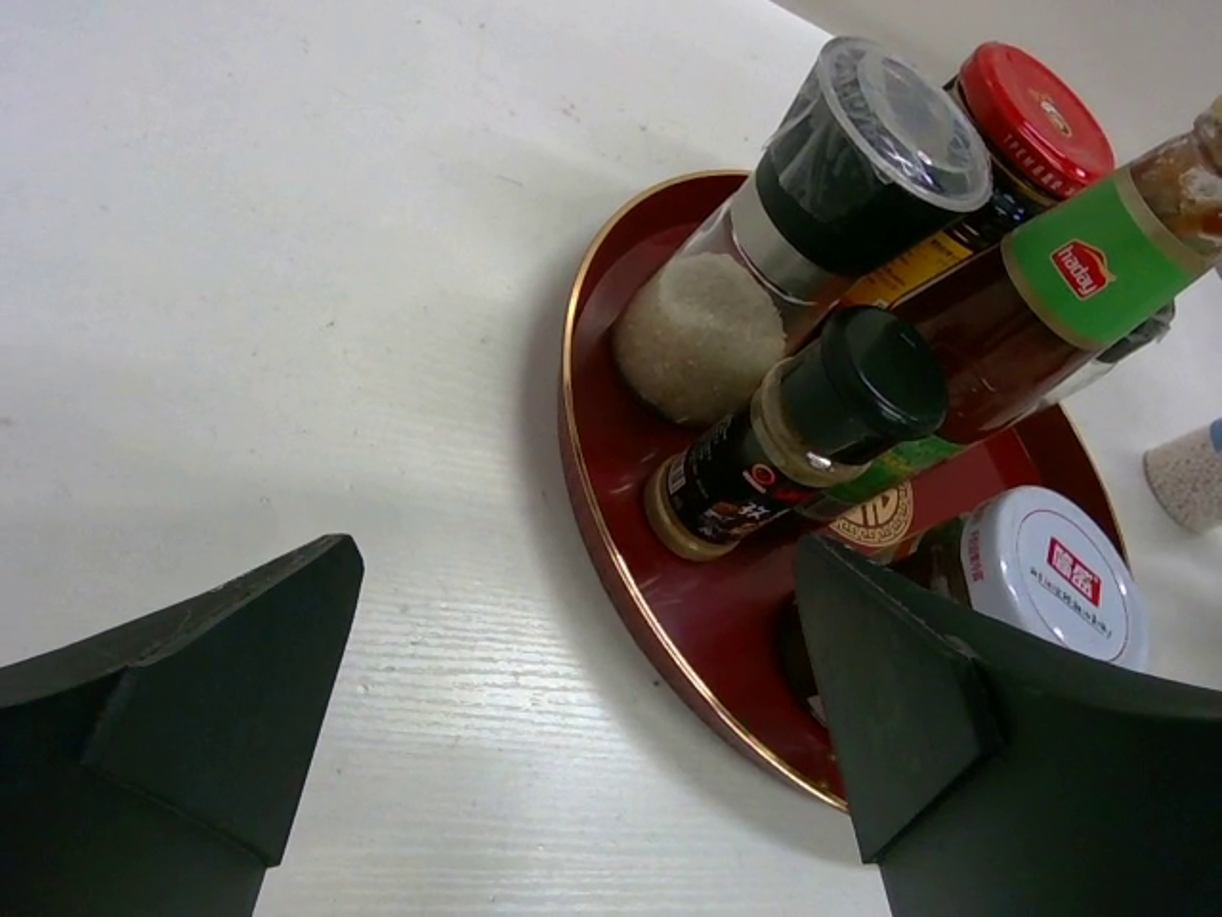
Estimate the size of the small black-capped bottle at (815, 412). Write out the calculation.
Actual size: about 10.7 cm
Edge pixels: (645, 511), (927, 347)
Size in the image = sqrt((927 - 645)^2 + (511 - 347)^2) = 326 px
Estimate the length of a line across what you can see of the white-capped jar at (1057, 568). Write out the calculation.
Actual size: about 6.4 cm
Edge pixels: (947, 522), (1144, 605)
Size in the image = sqrt((1144 - 947)^2 + (605 - 522)^2) = 214 px
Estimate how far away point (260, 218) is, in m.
0.256
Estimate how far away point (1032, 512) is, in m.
0.211
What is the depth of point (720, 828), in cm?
23.4
